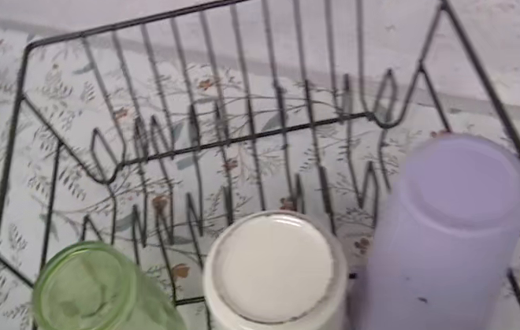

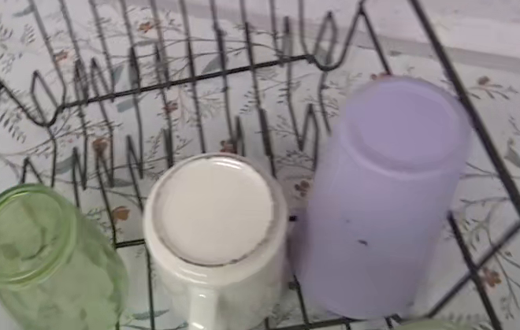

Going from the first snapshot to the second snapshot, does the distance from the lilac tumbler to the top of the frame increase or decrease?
Decrease
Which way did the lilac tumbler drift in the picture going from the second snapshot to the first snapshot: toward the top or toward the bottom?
Toward the bottom
